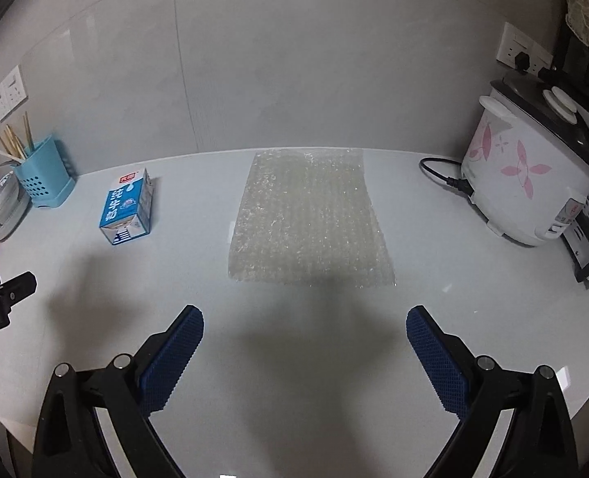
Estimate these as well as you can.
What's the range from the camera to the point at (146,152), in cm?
It's 40.2 centimeters away.

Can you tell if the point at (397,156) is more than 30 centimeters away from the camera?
yes

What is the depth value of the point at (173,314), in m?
It's roughly 0.241 meters from the lens.

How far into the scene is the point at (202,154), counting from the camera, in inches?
Maybe 16.6 inches.

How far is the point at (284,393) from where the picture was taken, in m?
0.196 meters, roughly.

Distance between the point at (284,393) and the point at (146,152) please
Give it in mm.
~456 millimeters

